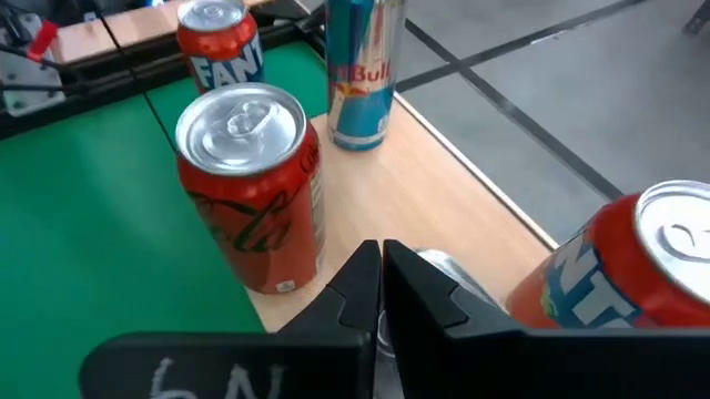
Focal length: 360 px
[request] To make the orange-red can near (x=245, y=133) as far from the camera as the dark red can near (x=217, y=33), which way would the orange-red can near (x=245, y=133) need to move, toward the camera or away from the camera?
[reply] Away from the camera
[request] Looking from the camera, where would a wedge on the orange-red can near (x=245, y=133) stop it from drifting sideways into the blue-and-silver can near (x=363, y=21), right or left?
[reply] Right
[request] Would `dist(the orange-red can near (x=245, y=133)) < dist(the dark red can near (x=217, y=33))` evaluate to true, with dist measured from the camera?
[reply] Yes
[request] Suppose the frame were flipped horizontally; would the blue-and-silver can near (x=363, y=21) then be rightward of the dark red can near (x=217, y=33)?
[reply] No
